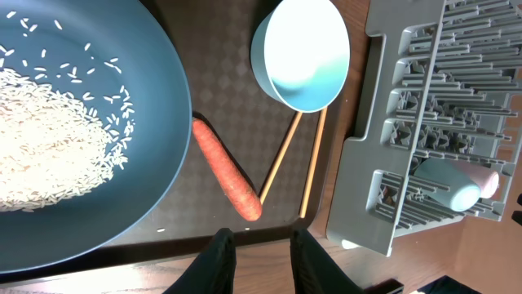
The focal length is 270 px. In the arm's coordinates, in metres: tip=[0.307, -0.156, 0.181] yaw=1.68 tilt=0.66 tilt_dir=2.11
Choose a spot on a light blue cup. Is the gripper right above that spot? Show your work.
Light blue cup: pixel (299, 54)
Going straight down, the gripper lands at: (151, 154)
Gap right in the image ≈ 0.177 m
Gap up in the image ≈ 0.098 m
Image right, in the arm's axes = (cos(yaw), sin(yaw)) = (cos(1.68), sin(1.68)) = (-0.109, 0.994)
Image up, in the arm's axes = (-sin(yaw), cos(yaw)) = (-0.994, -0.109)
Move = gap right × image right + gap up × image up = 0.177 × (-0.109, 0.994) + 0.098 × (-0.994, -0.109) = (-0.117, 0.165) m
New position = tip + move = (0.307, -0.156) + (-0.117, 0.165) = (0.190, 0.009) m
Distance to move = √((-0.117)² + 0.165²) = 0.202 m
Lined up (within 0.02 m)? 0.202 ≥ 0.02, so no
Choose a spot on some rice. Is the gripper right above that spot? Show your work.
Rice: pixel (55, 140)
Going straight down, the gripper lands at: (151, 154)
Gap right in the image ≈ -0.066 m
Gap up in the image ≈ 0.016 m
Image right, in the arm's axes = (cos(yaw), sin(yaw)) = (cos(1.68), sin(1.68)) = (-0.109, 0.994)
Image up, in the arm's axes = (-sin(yaw), cos(yaw)) = (-0.994, -0.109)
Move = gap right × image right + gap up × image up = -0.066 × (-0.109, 0.994) + 0.016 × (-0.994, -0.109) = (-0.009, -0.067) m
New position = tip + move = (0.307, -0.156) + (-0.009, -0.067) = (0.298, -0.223) m
Distance to move = √((-0.009)² + (-0.067)²) = 0.068 m
Lined up (within 0.02 m)? 0.068 ≥ 0.02, so no
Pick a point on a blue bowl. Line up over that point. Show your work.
Blue bowl: pixel (50, 235)
Going straight down, the gripper lands at: (151, 154)
Gap right in the image ≈ -0.075 m
Gap up in the image ≈ -0.050 m
Image right, in the arm's axes = (cos(yaw), sin(yaw)) = (cos(1.68), sin(1.68)) = (-0.109, 0.994)
Image up, in the arm's axes = (-sin(yaw), cos(yaw)) = (-0.994, -0.109)
Move = gap right × image right + gap up × image up = -0.075 × (-0.109, 0.994) + (-0.050) × (-0.994, -0.109) = (0.058, -0.069) m
New position = tip + move = (0.307, -0.156) + (0.058, -0.069) = (0.365, -0.225) m
Distance to move = √(0.058² + (-0.069)²) = 0.090 m
Already lined up (within 0.02 m)? 0.090 ≥ 0.02, so no
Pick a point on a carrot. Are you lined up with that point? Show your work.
Carrot: pixel (236, 188)
Going straight down, the gripper lands at: (151, 154)
Gap right in the image ≈ 0.082 m
Gap up in the image ≈ -0.045 m
Image right, in the arm's axes = (cos(yaw), sin(yaw)) = (cos(1.68), sin(1.68)) = (-0.109, 0.994)
Image up, in the arm's axes = (-sin(yaw), cos(yaw)) = (-0.994, -0.109)
Move = gap right × image right + gap up × image up = 0.082 × (-0.109, 0.994) + (-0.045) × (-0.994, -0.109) = (0.036, 0.086) m
New position = tip + move = (0.307, -0.156) + (0.036, 0.086) = (0.343, -0.070) m
Distance to move = √(0.036² + 0.086²) = 0.093 m
Lined up (within 0.02 m)? 0.093 ≥ 0.02, so no
